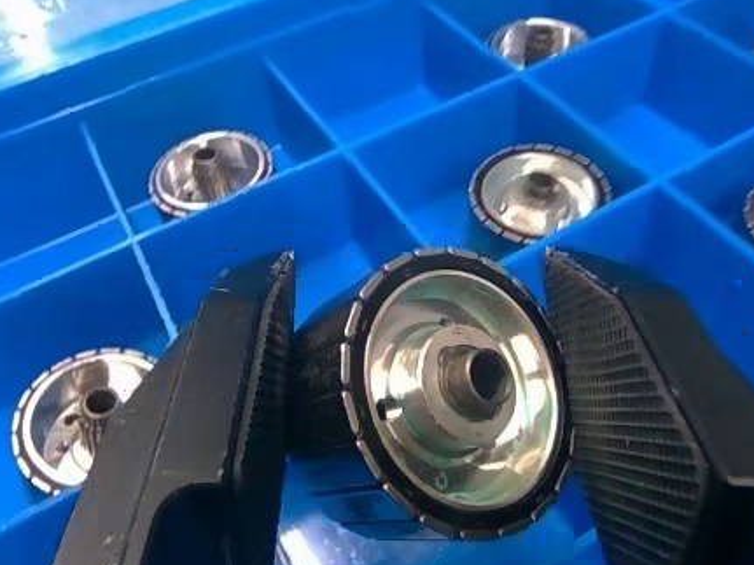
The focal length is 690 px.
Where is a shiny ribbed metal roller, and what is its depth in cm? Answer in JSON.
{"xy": [432, 427], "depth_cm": 7.6}
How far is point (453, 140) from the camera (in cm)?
19.0
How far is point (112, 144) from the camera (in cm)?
18.8
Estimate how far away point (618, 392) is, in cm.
7.3
